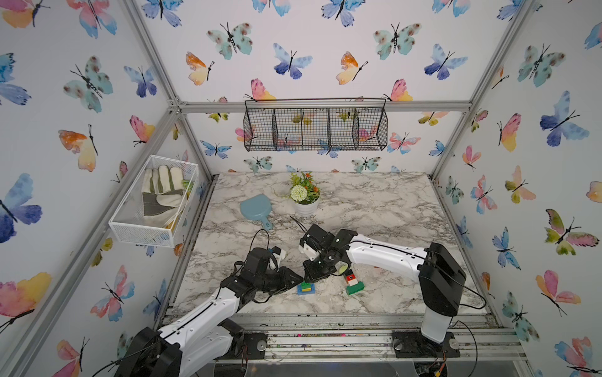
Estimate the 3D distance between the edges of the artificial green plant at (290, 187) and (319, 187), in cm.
13.6
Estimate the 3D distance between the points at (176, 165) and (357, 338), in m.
0.821
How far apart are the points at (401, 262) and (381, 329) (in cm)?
42.7
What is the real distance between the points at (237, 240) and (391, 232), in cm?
66.3
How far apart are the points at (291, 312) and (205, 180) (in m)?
0.806
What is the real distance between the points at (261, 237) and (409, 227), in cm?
64.6
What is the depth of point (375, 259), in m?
0.545
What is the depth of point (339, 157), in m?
1.188
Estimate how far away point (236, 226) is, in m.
1.051
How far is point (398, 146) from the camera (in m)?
1.140
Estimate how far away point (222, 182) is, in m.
1.218
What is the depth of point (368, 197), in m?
1.155
